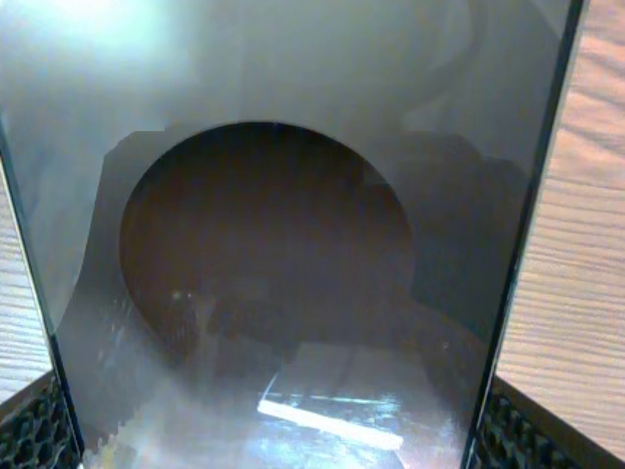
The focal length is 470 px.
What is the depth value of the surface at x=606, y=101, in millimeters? 192 mm
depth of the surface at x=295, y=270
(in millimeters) 77 mm
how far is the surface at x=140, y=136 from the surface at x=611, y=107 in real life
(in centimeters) 19.3 cm
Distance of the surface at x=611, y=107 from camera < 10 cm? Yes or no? no
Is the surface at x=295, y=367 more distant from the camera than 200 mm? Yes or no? no
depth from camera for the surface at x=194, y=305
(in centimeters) 7.9 cm
